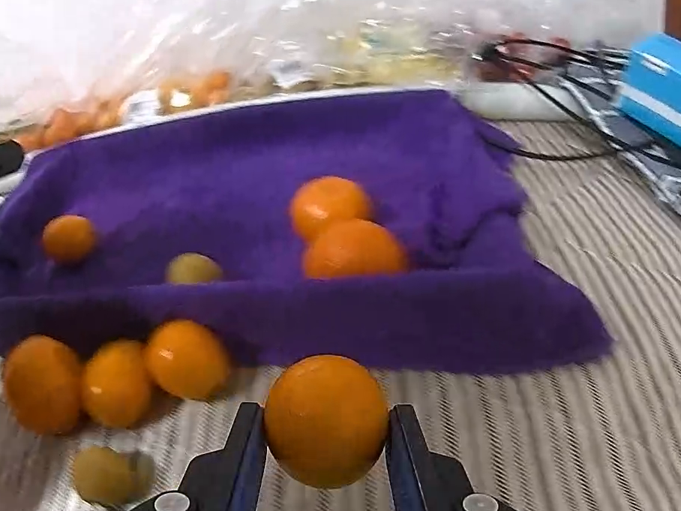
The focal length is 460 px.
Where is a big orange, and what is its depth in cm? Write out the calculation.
Location: (325, 422)
Endpoints: (264, 422), (388, 422)
Span in the image = 388 - 264 = 124 px
Actual span ≈ 2.9 cm
Distance = focal length * actual span / span in the image = 460 * 2.9 / 124 = 10.8 cm
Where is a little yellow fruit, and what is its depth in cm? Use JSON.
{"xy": [108, 474], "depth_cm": 15.2}
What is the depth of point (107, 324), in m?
0.195
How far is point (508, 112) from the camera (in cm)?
33.4
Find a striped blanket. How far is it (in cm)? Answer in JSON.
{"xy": [655, 428], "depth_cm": 14.5}
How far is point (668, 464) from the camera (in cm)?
13.3
